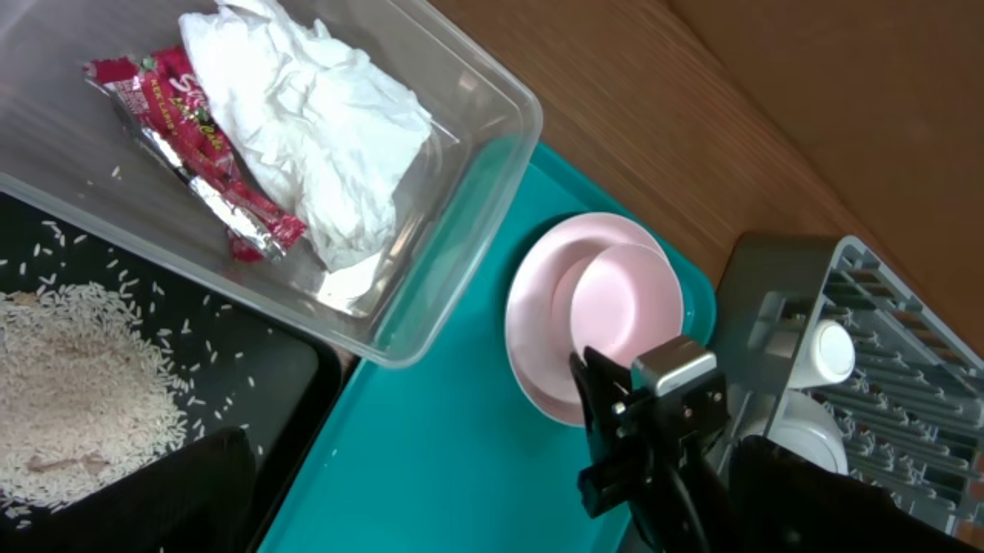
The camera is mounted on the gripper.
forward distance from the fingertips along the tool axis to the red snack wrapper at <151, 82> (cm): 22
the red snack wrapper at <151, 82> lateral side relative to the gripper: left
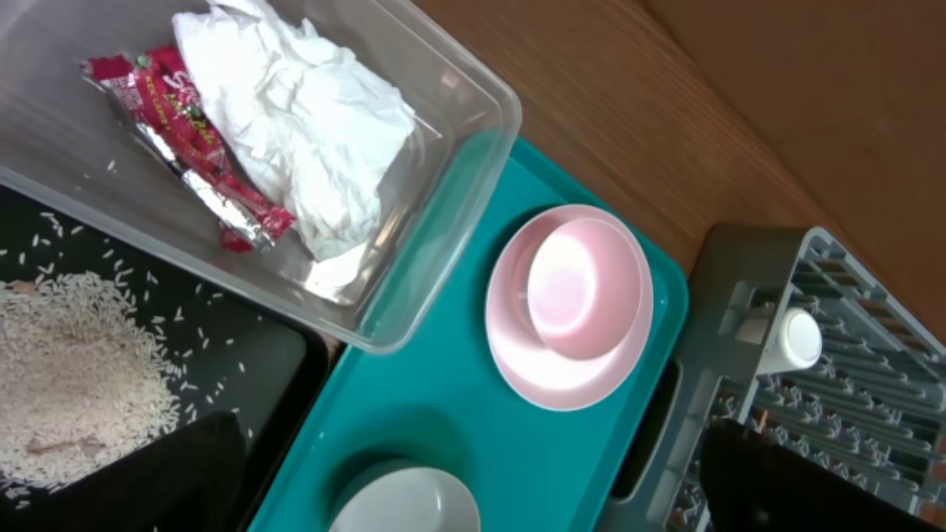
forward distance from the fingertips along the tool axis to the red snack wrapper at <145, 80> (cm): 22
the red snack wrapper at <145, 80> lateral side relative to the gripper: left
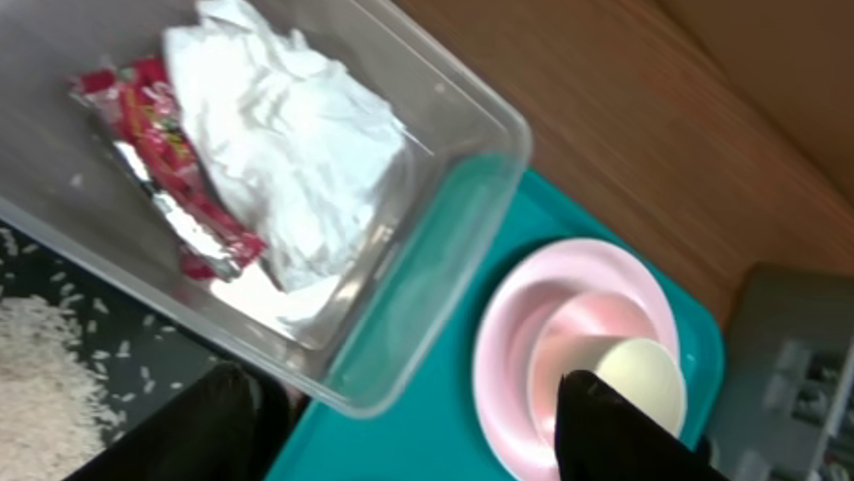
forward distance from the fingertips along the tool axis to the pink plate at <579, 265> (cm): 31
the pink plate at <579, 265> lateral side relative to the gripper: right
